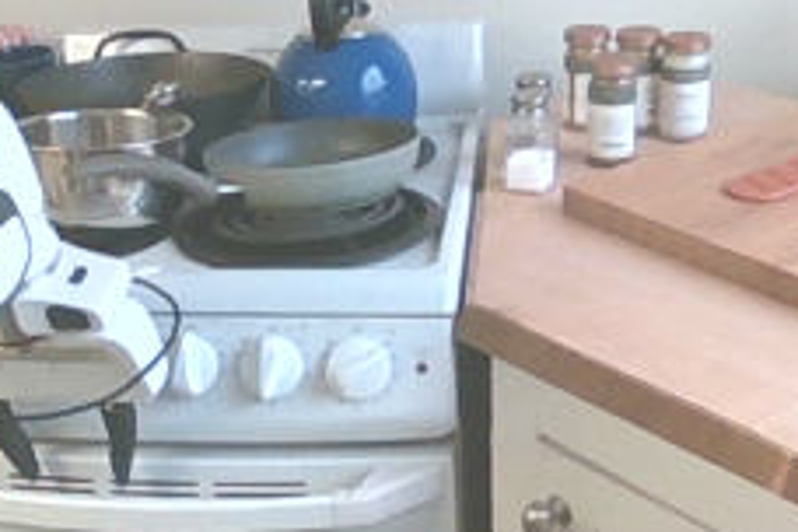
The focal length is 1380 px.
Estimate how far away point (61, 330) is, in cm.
99.9
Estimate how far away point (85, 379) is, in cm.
103.7
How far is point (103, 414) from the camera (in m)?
1.066
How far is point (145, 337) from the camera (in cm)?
101.6
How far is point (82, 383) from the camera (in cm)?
104.0
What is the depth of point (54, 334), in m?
1.002
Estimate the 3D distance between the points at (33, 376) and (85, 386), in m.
0.043
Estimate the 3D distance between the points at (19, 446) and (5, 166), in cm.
28.2
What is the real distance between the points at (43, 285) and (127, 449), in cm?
17.8
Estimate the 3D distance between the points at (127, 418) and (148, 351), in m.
0.088
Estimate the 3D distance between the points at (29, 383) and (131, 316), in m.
0.110
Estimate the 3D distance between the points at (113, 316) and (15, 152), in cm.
14.1
